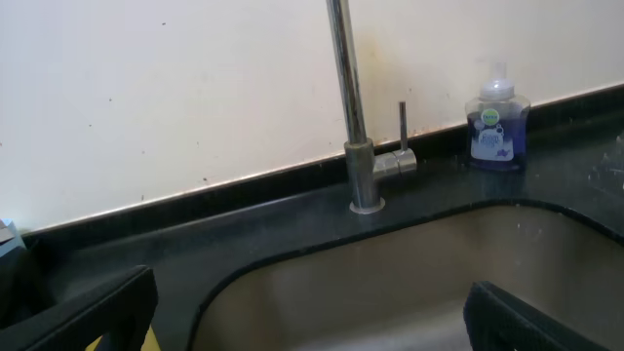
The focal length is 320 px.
<question>Camera-to-soap bottle at x=497, y=121 range? (in m)</question>
<answer>Looks like 0.445 m.</answer>
<question>The spot at x=229, y=335 or the faucet at x=351, y=128: which one is farther away from the camera?</question>
<answer>I think the faucet at x=351, y=128.</answer>
<question>Could you estimate how far the spot at x=98, y=15 is from the camera? (in m)</question>
<answer>Its depth is about 0.402 m.</answer>
<question>I'm trying to tell which is farther from the camera, the spot at x=493, y=210 or the spot at x=160, y=136.</question>
<answer>My answer is the spot at x=160, y=136.</answer>
